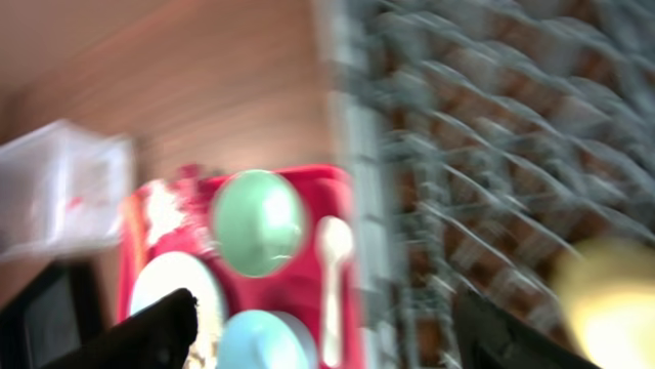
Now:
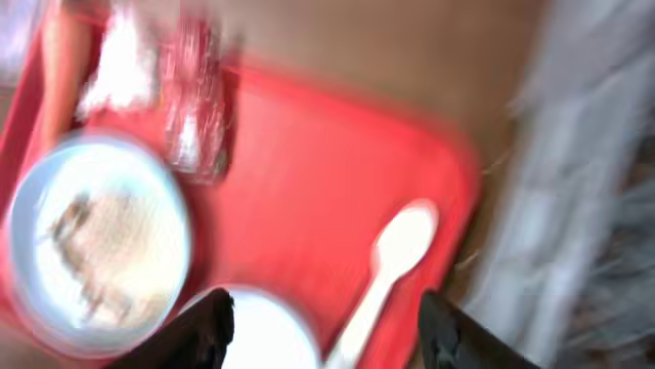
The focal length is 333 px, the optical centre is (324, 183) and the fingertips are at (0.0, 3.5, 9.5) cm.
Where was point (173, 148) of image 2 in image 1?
[196, 243]
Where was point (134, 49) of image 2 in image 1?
[170, 202]
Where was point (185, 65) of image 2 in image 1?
[188, 194]
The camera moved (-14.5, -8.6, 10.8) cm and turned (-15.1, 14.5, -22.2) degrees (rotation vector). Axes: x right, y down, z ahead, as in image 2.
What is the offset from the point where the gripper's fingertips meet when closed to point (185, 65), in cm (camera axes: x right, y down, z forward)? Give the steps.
Match in image 1: (188, 194)
Lens distortion: small
Without the rotation = (188, 194) rotated by (15.1, -14.5, 22.2) degrees = (93, 18)
Parallax in x = 93 - 185 = -92 px
Pixels from centre = 93 - 324 = -231 px
Depth = (focal length · move right - pixels from centre · move ahead) / parallax = (333 · (-14.5) - (-231) · 10.8) / (-92) = (-4828.5 - (-2494.8)) / (-92) = -2333.7 / (-92) = 25.4 cm
Right of the camera = (x - centre x) · depth / focal length = (185 - 324) · 25.4 / 333 = -10.6 cm
Down from the camera = (y - centre y) · depth / focal length = (65 - 183) · 25.4 / 333 = -9.0 cm
From the fingertips = (right, down, depth) - fingertips = (-10.6, -9.0, 25.4) - (0.0, 3.5, 9.5) = (-10.6, -12.5, 15.9) cm
Between the fingers? no
